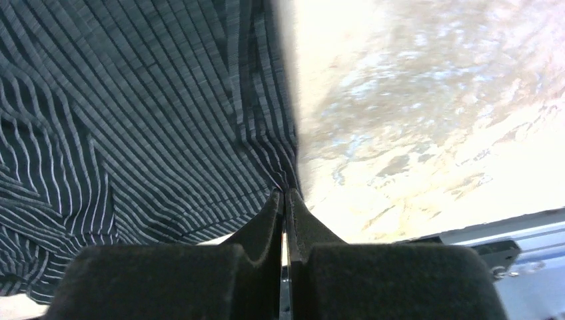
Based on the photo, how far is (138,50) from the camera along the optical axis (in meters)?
0.113

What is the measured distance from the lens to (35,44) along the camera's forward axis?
106mm

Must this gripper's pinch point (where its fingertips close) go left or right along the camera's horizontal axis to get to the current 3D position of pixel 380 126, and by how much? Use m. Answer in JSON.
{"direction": "right", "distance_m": 0.052}

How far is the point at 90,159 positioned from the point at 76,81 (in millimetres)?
42

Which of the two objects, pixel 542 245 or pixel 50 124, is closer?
pixel 50 124

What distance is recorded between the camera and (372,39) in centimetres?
12.3

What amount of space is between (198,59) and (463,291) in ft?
0.392

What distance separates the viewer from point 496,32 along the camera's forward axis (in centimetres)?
12.8

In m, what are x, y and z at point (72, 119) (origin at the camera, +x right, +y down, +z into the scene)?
(-0.096, -0.020, 0.128)

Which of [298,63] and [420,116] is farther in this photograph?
[420,116]

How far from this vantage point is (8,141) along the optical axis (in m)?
0.130

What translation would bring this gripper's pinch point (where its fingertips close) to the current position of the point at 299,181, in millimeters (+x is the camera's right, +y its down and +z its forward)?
(9, -5, 28)

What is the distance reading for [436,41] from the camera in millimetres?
127

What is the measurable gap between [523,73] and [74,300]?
7.57 inches

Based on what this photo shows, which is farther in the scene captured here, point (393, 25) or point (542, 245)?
point (542, 245)

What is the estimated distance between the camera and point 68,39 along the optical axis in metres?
0.107

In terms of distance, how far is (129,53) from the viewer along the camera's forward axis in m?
0.114

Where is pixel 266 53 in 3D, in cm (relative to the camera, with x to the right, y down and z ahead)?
(-0.9, -4.7, 12.1)

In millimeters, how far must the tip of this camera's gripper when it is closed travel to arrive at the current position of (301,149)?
28

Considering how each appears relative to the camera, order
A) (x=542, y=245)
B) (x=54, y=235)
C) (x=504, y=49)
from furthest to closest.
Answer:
1. (x=542, y=245)
2. (x=54, y=235)
3. (x=504, y=49)

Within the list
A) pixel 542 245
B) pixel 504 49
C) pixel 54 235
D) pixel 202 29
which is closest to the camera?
pixel 202 29

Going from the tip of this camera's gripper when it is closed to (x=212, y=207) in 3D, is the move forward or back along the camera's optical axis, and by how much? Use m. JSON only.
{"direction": "forward", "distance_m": 0.033}

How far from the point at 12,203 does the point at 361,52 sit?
0.645 ft

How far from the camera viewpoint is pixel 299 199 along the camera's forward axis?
125mm

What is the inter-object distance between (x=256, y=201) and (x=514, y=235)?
238 mm

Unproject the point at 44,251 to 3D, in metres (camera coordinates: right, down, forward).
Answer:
(-0.155, 0.055, 0.183)

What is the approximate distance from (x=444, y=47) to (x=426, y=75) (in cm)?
1.4
